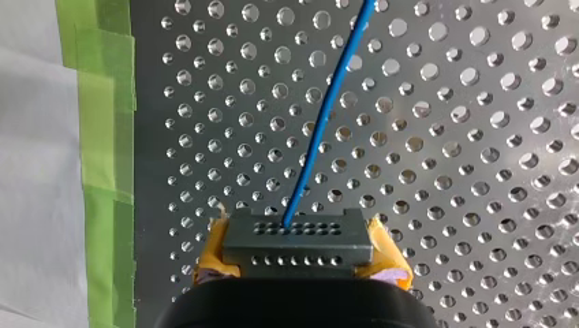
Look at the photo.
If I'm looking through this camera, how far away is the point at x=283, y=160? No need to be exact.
0.25 m
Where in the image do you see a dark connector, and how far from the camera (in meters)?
x=297, y=239, 0.11 m
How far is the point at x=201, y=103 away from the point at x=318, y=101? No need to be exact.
0.07 m
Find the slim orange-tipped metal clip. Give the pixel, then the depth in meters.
I don't see the slim orange-tipped metal clip anywhere in the frame.
